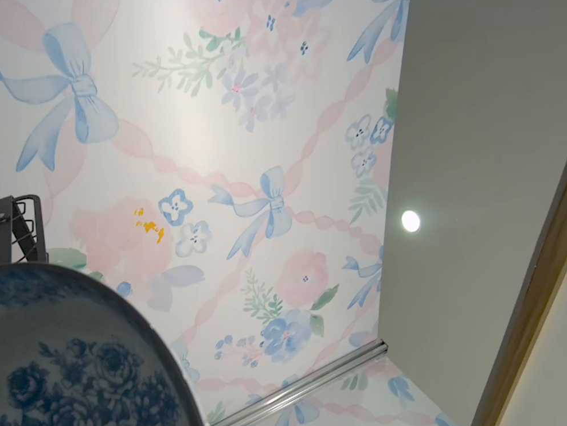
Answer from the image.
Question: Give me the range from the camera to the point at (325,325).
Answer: Roughly 1004 mm from the viewpoint.

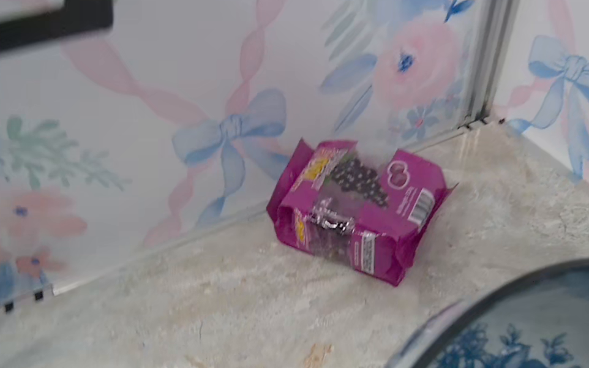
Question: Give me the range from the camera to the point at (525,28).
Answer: Roughly 559 mm from the viewpoint.

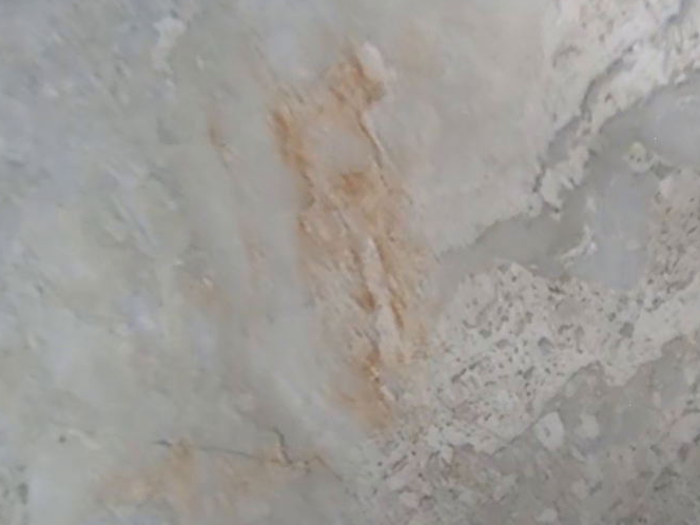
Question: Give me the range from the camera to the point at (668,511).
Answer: Roughly 124 mm from the viewpoint.

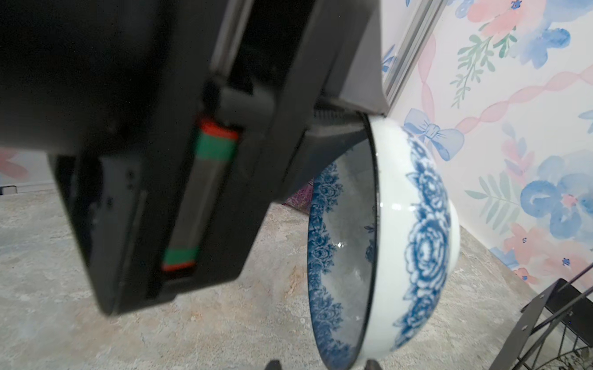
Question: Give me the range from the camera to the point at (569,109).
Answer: Roughly 450 mm from the viewpoint.

